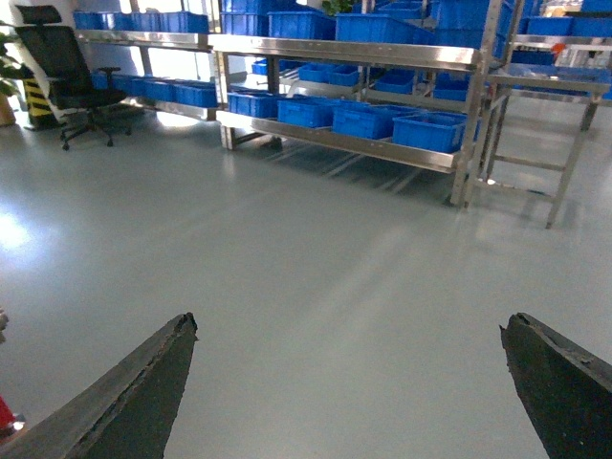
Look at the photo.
How far is the surface at 282,34 from where the picture was taken? approx. 244 centimetres
Distance of the surface at 282,34 relative to the surface at 551,437? approx. 272 centimetres
How far off is the surface at 451,147 from whoever took this picture? approx. 221 centimetres
